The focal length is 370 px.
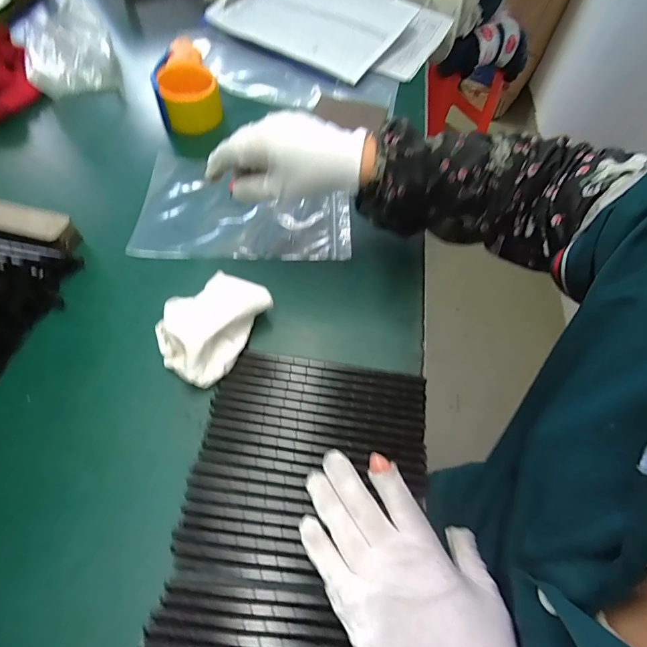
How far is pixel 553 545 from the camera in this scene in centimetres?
21.1

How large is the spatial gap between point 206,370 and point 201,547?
0.13 meters

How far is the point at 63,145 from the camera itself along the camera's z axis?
1.953 ft

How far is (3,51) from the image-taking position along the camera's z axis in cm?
53.7

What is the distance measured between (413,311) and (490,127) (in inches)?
77.94

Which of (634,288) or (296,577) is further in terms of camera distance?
(296,577)

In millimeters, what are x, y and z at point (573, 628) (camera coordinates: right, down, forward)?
(112, 137, 176)

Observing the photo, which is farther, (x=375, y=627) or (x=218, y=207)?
(x=218, y=207)

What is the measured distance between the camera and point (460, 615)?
0.22 metres

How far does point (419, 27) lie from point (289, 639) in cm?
86.1

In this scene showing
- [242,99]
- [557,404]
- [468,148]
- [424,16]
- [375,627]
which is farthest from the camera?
[424,16]

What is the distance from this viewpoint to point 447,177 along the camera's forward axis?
11.68 inches

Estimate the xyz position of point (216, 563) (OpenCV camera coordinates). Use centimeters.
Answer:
(-7.3, 16.2, 25.1)

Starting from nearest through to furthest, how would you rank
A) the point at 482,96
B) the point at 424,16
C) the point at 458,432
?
the point at 424,16
the point at 458,432
the point at 482,96

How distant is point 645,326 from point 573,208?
0.11 metres

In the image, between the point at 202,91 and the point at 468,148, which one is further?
the point at 202,91

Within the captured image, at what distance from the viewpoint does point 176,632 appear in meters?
0.23

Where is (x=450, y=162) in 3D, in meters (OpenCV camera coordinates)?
(0.098, -0.126, 0.293)

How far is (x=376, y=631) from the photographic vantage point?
8.58 inches

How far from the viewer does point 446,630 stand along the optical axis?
0.21 m

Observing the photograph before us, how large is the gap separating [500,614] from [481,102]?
7.970 feet

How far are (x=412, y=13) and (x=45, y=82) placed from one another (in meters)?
0.63

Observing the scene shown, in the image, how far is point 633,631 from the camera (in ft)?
0.58
